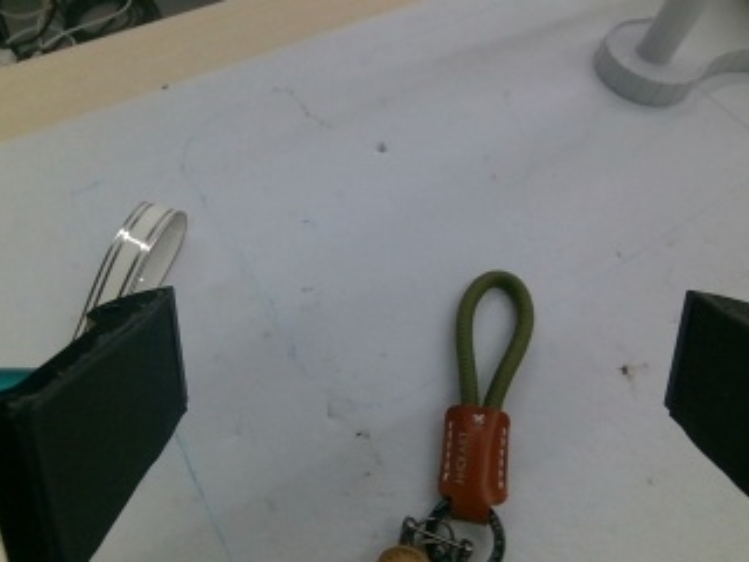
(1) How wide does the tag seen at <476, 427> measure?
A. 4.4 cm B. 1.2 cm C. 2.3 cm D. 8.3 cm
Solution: C. 2.3 cm
